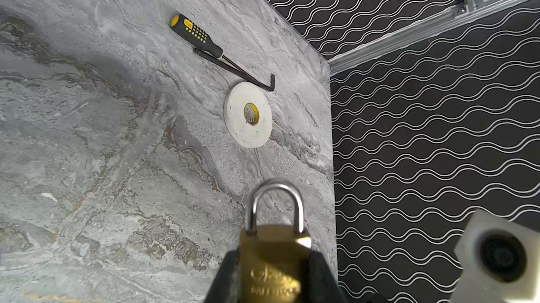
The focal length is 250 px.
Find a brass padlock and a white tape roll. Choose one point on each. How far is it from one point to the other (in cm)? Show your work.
Brass padlock: at (273, 245), depth ≈ 8.5 cm
White tape roll: at (248, 114), depth ≈ 48.7 cm
Difference across the image ≈ 7.3 cm
Depth difference = 48.7 − 8.5 = 40.2 cm
Straight-line distance = √(difference across the image² + depth difference²) = √(7.3² + 40.2²) = 40.9 cm
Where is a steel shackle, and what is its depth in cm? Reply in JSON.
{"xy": [250, 228], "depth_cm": 8.8}
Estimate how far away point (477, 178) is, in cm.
53.0
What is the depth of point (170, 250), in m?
0.330
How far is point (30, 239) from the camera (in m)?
0.235
